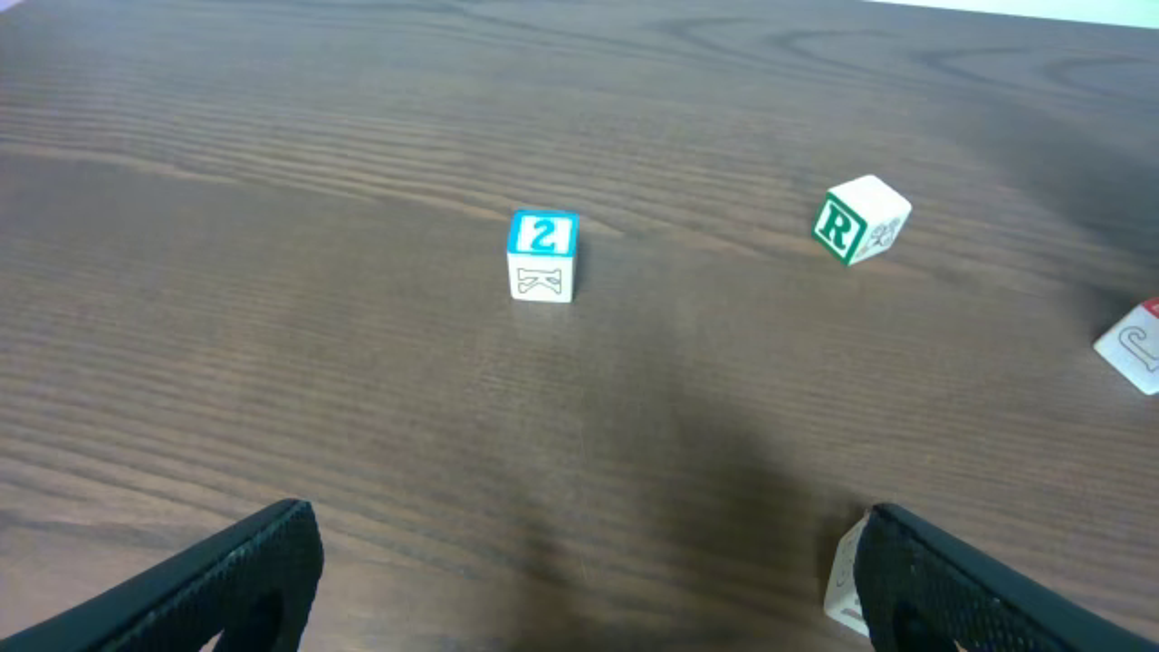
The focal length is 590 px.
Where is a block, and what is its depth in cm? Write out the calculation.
Position in the image: (862, 216)
Endpoints: (833, 253), (884, 185)
Size in the image = sqrt((884 - 833)^2 + (253 - 185)^2) = 85 px
Actual size ≈ 4.0 cm
Distance from the camera = focal length * actual size / size in the image = 590 * 4.0 / 85 = 27.8 cm
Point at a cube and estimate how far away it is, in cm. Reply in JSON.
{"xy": [1129, 345], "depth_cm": 26.3}
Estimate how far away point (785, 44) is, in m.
0.452
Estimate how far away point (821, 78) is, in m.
0.420
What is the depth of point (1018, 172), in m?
0.358
